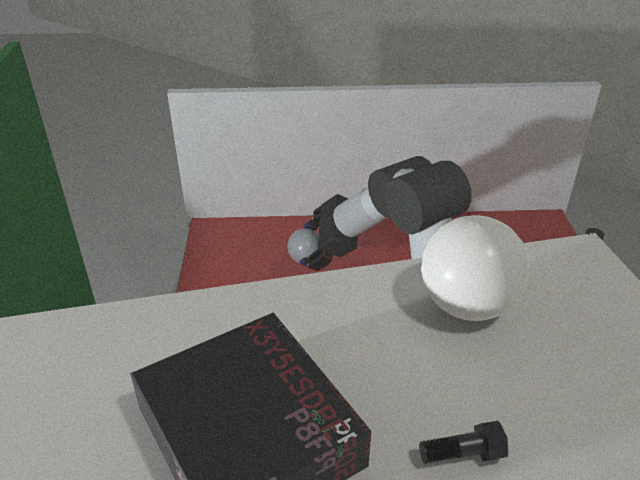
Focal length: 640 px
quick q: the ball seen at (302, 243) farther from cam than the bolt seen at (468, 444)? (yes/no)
yes
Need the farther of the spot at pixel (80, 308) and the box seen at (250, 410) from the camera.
the spot at pixel (80, 308)
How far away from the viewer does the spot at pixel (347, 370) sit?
326 mm
